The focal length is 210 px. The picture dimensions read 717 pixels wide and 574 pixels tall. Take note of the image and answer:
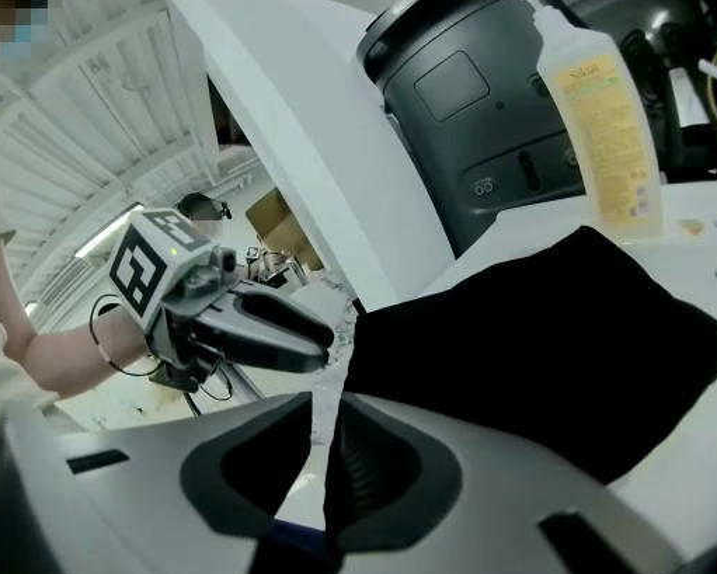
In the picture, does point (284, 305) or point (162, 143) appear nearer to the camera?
point (284, 305)

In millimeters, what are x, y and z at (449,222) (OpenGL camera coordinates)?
(271, 188, -600)

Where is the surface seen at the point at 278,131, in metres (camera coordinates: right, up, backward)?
(-0.194, 0.406, -0.451)

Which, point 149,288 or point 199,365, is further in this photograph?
point 199,365

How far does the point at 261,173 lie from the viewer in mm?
3368

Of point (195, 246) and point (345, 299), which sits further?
point (345, 299)

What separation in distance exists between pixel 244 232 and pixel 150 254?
3.810m

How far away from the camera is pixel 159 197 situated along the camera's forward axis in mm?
2170

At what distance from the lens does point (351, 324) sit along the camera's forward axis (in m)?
0.800

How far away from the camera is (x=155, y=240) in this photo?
0.325ft

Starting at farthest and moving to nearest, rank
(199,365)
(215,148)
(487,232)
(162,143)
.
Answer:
1. (215,148)
2. (162,143)
3. (487,232)
4. (199,365)

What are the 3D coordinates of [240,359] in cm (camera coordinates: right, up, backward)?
(-8.4, -5.3, -13.3)

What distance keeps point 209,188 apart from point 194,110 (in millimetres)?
1773

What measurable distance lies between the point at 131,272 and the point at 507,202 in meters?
0.666

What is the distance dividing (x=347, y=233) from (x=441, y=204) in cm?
30.0

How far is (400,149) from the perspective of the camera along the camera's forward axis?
1.644ft

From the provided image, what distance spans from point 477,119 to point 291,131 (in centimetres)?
43.1

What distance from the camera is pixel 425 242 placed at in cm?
54.6

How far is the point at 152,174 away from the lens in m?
1.700

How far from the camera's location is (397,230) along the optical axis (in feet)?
1.644

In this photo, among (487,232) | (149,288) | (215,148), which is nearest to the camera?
(149,288)

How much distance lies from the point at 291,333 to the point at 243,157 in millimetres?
3689

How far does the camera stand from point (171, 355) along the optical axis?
4.55 inches
